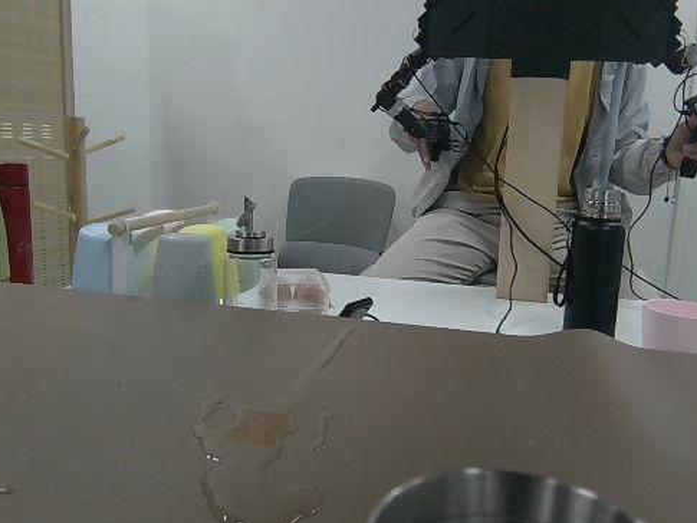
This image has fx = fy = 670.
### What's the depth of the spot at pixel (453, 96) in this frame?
About 62.5 in from the camera.

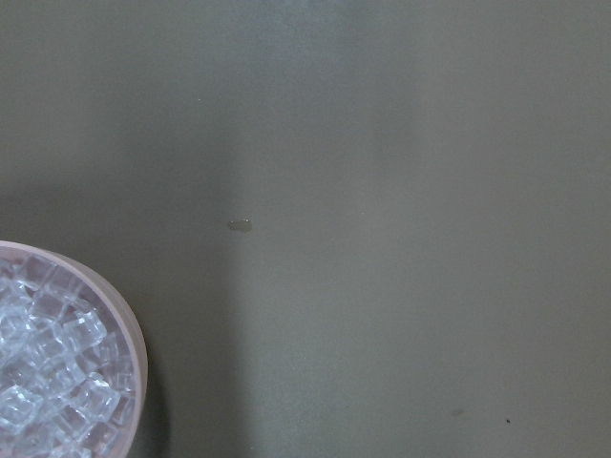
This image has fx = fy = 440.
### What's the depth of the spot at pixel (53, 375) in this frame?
About 12.9 in from the camera.

